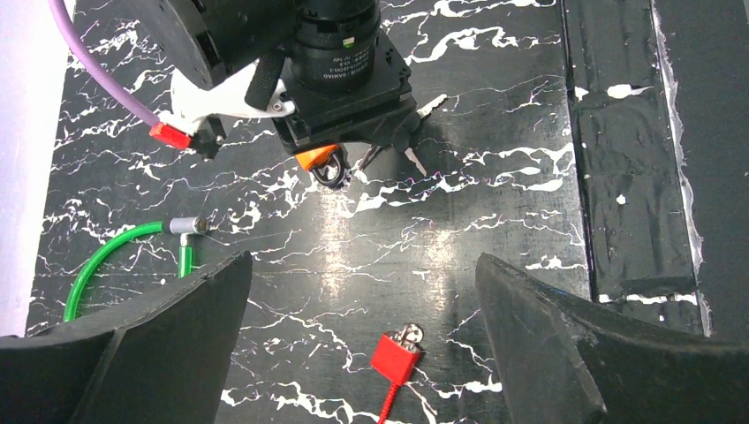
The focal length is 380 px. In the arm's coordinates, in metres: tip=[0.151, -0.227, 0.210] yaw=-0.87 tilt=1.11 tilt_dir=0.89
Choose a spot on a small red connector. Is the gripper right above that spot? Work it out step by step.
Small red connector: at (397, 355)
Going straight down, the gripper lands at: (443, 279)
Offset right in the picture: about -0.037 m
Offset up in the picture: about -0.062 m
Picture right, in the arm's axes = (cos(yaw), sin(yaw)) = (cos(-0.87), sin(-0.87)) = (0.645, -0.764)
Picture up, in the arm's axes = (-sin(yaw), cos(yaw)) = (0.764, 0.645)
Move = offset right * picture right + offset up * picture up = -0.037 * (0.645, -0.764) + (-0.062) * (0.764, 0.645) = (-0.071, -0.012) m
New position = tip + move = (0.151, -0.227) + (-0.071, -0.012) = (0.080, -0.239) m
Length of the move = sqrt((-0.071)^2 + (-0.012)^2) = 0.072 m
Lined up (within 0.02 m)? 0.072 >= 0.02, so no
